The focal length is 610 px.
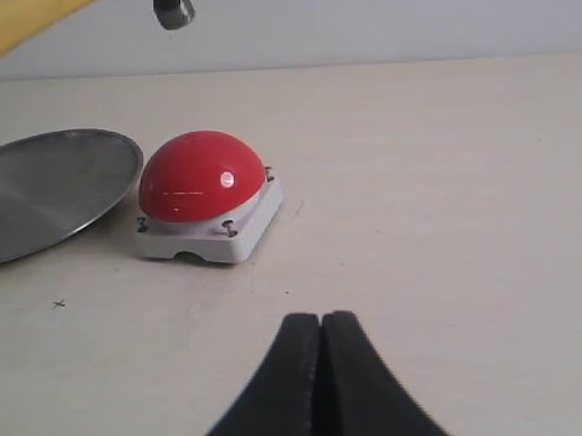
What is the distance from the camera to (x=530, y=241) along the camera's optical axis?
0.397 metres

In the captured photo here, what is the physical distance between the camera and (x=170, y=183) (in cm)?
40.8

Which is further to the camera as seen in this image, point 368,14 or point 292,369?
point 368,14

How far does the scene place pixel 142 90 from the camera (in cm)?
73.6

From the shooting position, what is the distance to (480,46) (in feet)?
2.129

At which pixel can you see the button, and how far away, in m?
(198, 175), 0.405 m

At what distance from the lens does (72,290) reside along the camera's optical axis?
43.9 centimetres

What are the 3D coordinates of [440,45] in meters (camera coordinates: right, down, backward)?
(0.164, -0.190, -0.659)

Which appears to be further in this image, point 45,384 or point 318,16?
point 318,16

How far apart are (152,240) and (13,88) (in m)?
0.498

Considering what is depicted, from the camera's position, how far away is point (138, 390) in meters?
0.353

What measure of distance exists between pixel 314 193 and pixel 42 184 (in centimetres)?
26.4

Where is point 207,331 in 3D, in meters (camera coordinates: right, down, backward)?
(-0.051, 0.069, -0.382)

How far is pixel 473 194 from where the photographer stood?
451 millimetres

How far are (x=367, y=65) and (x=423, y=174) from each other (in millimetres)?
247

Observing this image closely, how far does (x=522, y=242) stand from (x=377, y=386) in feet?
1.107

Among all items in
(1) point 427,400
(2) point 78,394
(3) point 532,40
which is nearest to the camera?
(1) point 427,400

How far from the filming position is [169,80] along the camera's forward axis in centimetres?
75.2
